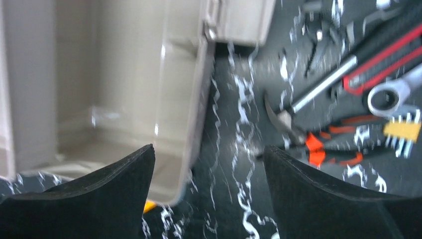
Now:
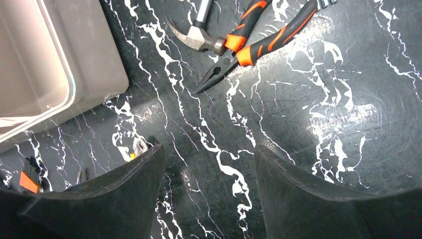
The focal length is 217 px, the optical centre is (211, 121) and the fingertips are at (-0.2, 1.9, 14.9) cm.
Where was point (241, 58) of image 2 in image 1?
[313, 159]
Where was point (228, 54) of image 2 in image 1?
[303, 148]
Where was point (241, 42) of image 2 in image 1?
[318, 146]
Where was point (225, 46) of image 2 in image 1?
[305, 142]
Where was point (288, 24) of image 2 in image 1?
[361, 152]
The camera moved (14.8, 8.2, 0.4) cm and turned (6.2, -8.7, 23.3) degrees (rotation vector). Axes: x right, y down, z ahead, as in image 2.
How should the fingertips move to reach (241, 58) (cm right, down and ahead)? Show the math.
Same point in image 1: (313, 159)
Lens distortion: small
Without the rotation = (313, 159) rotated by (-6.2, 8.7, -23.3) degrees = (371, 132)
Parallax in x = 371 - 241 = 130 px
Pixels from centre = 371 - 211 = 160 px
Depth = (focal length * move right - pixels from centre * move ahead) / parallax = (217 * 14.8 - 160 * 0.4) / 130 = (3211.6 - 64) / 130 = 3147.6 / 130 = 24.2 cm
Right of the camera = (x - centre x) * depth / focal length = (241 - 211) * 24.2 / 217 = 3.3 cm
Down from the camera = (y - centre y) * depth / focal length = (58 - 121) * 24.2 / 217 = -7.0 cm
Offset = (right, down, depth) - fingertips = (3.3, -7.0, 24.2) - (-0.2, 1.9, 14.9) = (3.5, -8.9, 9.3) cm
Between the fingers? no
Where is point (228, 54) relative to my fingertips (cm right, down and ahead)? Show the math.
Same point in image 1: (303, 148)
Lens distortion: small
Without the rotation = (303, 148) rotated by (-6.2, 8.7, -23.3) degrees = (354, 125)
Parallax in x = 354 - 228 = 126 px
Pixels from centre = 354 - 211 = 143 px
Depth = (focal length * move right - pixels from centre * move ahead) / parallax = (217 * 14.8 - 143 * 0.4) / 126 = (3211.6 - 57.2) / 126 = 3154.4 / 126 = 25.0 cm
Right of the camera = (x - centre x) * depth / focal length = (228 - 211) * 25.0 / 217 = 2.0 cm
Down from the camera = (y - centre y) * depth / focal length = (54 - 121) * 25.0 / 217 = -7.7 cm
Offset = (right, down, depth) - fingertips = (2.0, -7.7, 25.0) - (-0.2, 1.9, 14.9) = (2.2, -9.6, 10.1) cm
Between the fingers? no
